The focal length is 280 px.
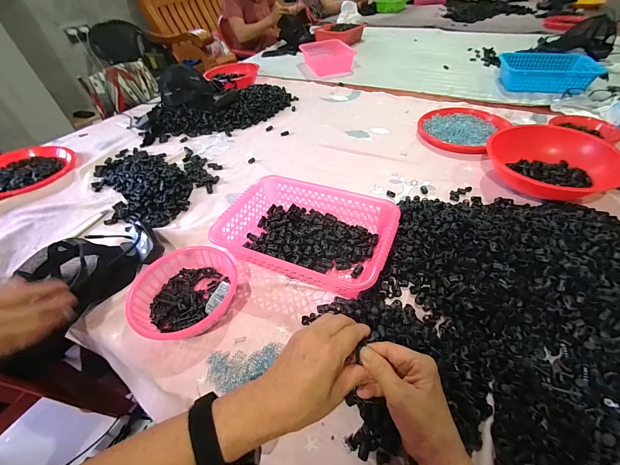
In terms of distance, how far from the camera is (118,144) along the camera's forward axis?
3.058 ft

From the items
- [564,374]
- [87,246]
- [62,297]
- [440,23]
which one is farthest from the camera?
[440,23]

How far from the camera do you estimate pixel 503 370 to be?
0.36 m

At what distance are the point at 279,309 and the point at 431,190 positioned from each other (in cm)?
45.3

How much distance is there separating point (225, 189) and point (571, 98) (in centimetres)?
118.5

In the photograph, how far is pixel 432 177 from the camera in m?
0.70

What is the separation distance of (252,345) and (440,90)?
3.843 feet

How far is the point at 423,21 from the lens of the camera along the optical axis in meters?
1.95

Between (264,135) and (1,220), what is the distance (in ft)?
2.32

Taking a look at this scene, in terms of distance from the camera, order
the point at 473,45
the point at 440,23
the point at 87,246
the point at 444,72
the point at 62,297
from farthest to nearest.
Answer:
1. the point at 440,23
2. the point at 473,45
3. the point at 444,72
4. the point at 87,246
5. the point at 62,297

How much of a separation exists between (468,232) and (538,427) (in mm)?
271

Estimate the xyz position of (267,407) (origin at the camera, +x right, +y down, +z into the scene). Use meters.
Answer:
(-0.039, 0.159, 0.252)

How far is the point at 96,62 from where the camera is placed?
2102 mm

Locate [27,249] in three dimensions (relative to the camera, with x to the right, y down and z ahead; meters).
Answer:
(-0.620, 0.038, 0.609)

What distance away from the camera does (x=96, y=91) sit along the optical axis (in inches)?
50.87

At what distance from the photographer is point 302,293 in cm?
48.3

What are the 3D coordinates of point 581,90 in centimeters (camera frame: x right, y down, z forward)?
(94.4, -49.2, 96.4)

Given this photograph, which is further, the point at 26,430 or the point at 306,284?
the point at 26,430

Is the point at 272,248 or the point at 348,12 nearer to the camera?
the point at 272,248

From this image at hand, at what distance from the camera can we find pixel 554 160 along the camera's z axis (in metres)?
0.66

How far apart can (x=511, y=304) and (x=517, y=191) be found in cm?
34.3

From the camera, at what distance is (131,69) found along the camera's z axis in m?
1.39
